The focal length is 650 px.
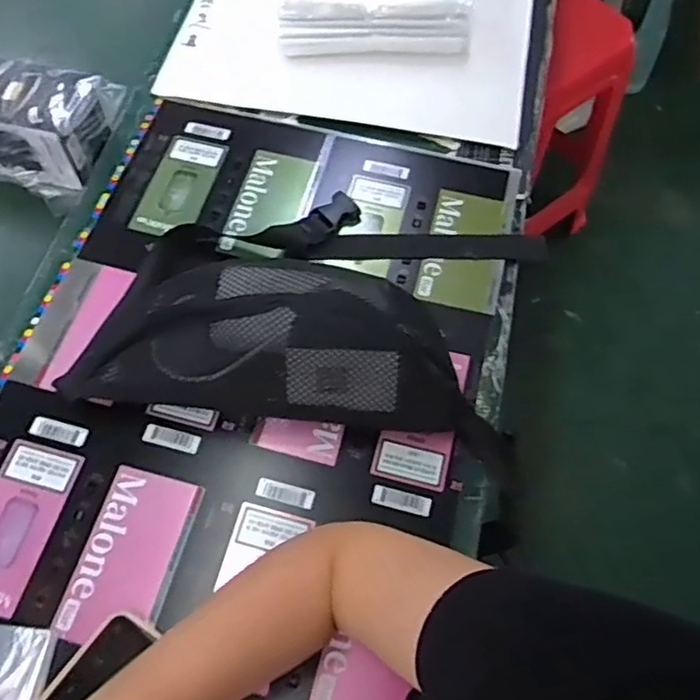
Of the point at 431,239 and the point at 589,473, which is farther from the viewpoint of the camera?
the point at 589,473

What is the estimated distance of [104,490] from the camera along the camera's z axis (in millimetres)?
475

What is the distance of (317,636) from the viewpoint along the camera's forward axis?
37.0 cm

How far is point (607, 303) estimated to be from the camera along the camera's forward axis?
1.445 meters

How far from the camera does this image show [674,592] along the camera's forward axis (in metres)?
1.246

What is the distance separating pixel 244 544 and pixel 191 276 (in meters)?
0.220

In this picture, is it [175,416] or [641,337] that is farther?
[641,337]

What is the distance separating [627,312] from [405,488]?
1145 mm

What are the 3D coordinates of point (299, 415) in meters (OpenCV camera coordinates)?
(-0.039, 0.051, 0.503)

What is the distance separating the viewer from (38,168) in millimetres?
593

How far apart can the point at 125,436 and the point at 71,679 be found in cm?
16.5

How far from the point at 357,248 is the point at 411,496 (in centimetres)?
22.7

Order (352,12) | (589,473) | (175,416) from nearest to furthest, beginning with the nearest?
(175,416)
(352,12)
(589,473)

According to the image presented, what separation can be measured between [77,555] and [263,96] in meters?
0.463

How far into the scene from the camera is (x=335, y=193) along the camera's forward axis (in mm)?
599

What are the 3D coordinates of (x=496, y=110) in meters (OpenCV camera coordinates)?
(0.149, -0.242, 0.657)

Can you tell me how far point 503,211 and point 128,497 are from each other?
1.320 feet

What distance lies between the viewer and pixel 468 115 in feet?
2.138

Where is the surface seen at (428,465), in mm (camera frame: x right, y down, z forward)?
(59, 87, 487)

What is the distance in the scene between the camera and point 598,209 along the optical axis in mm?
1543

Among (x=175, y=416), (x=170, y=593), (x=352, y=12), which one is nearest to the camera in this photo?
(x=170, y=593)

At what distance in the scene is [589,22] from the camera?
1.082m

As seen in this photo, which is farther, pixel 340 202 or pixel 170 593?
pixel 340 202
